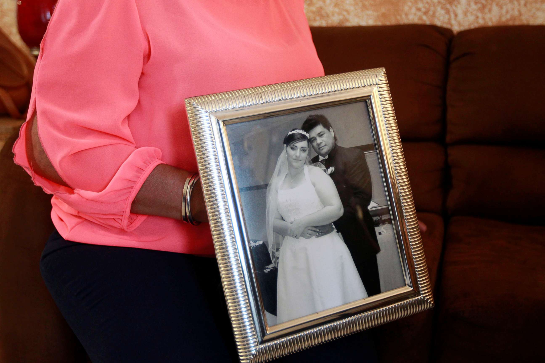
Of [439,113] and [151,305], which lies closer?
[151,305]

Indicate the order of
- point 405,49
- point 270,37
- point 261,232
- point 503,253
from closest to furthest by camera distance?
1. point 261,232
2. point 270,37
3. point 503,253
4. point 405,49

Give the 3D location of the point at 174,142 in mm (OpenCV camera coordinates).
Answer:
(-180, -71, 697)

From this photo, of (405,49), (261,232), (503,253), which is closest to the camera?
(261,232)

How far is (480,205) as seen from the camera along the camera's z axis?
1.25m

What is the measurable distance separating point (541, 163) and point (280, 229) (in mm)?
1049

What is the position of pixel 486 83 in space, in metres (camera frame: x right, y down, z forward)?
(0.70, -0.32, 1.25)

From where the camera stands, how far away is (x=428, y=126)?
136cm

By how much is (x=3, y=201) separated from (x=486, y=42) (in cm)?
152

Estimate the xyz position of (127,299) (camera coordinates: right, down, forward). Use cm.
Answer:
(-25, 21, 66)

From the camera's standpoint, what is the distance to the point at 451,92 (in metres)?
1.33

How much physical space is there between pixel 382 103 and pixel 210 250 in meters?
0.44

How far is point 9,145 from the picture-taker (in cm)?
107

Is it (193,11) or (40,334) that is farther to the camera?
(40,334)

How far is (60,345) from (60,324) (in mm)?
48

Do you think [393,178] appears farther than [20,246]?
No

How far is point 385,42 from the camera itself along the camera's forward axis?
4.49ft

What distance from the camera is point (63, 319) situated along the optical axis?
36.9 inches

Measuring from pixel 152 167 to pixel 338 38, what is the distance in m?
1.05

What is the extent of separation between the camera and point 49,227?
1.02 meters

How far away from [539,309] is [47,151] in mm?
1027

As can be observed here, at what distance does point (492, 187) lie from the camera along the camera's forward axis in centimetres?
123

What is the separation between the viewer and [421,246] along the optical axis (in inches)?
25.5
